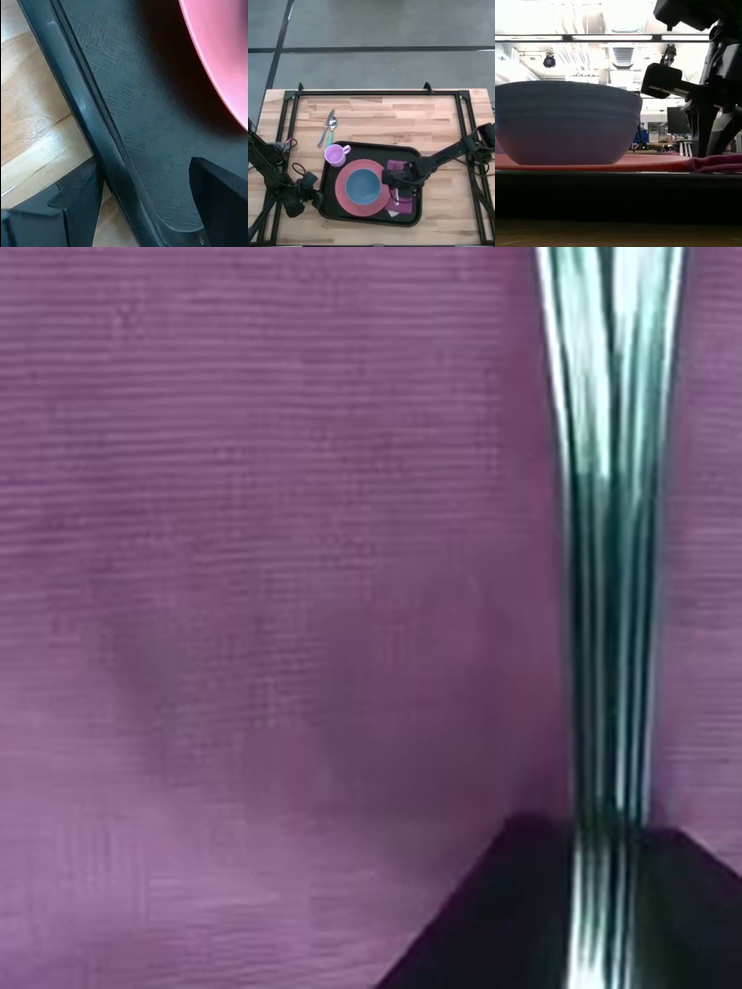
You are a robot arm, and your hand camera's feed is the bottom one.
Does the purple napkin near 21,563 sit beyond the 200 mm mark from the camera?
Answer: nope
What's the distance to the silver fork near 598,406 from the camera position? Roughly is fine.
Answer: 92 mm
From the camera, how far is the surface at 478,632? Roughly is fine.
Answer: 97 mm
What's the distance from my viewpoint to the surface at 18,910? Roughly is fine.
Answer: 92 mm
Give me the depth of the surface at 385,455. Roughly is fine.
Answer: 90 mm
